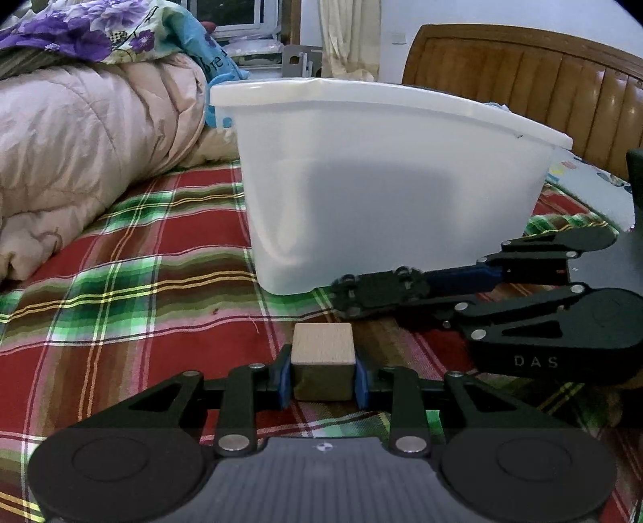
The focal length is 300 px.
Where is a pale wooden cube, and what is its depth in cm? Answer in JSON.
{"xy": [322, 367], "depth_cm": 12.2}
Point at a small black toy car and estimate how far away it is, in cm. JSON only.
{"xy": [379, 289], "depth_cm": 18.9}
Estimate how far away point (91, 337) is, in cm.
15.8
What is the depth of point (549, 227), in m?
0.330
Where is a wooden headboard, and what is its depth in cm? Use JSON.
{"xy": [523, 76], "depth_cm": 73.6}
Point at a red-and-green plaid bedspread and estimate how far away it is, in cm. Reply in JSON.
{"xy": [132, 289], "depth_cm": 19.8}
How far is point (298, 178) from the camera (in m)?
0.152
